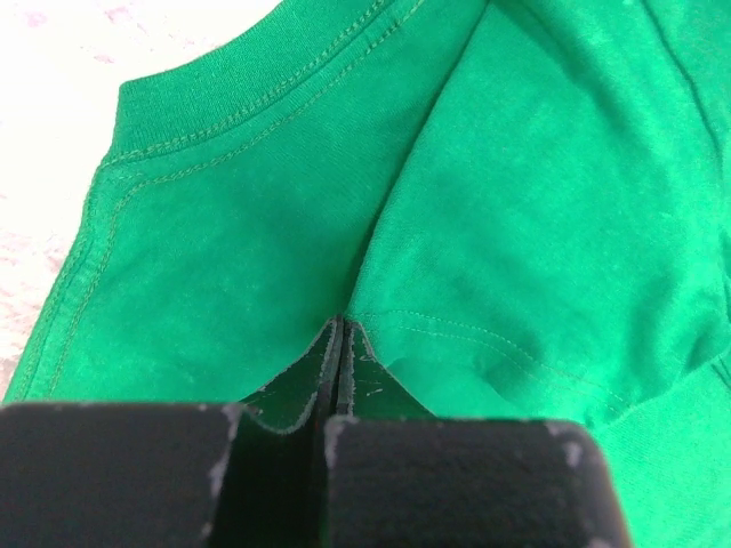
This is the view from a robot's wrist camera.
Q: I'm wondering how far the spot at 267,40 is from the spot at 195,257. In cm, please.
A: about 7.0 cm
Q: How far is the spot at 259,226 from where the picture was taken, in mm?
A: about 148 mm
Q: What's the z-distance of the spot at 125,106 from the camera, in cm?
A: about 12.5 cm
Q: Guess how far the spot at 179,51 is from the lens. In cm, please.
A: about 12.4 cm
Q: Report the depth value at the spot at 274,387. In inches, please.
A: about 3.5 in
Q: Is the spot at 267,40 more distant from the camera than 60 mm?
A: yep
